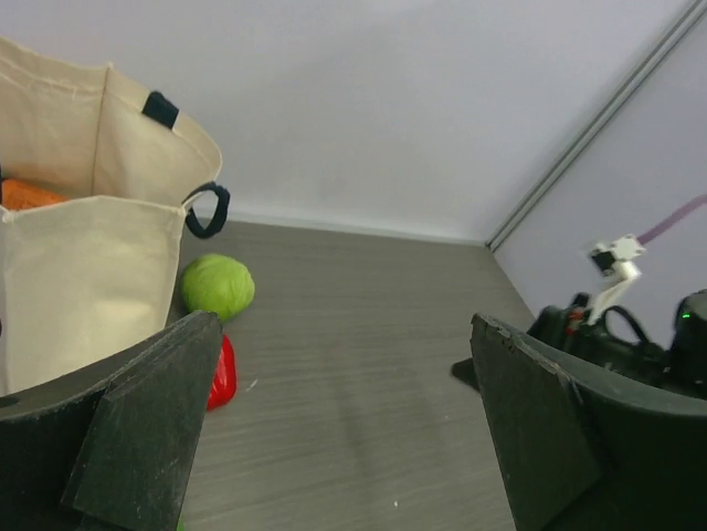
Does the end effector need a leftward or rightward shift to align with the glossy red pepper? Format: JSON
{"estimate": "left"}

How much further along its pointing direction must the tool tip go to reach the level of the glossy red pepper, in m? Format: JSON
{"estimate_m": 0.140}

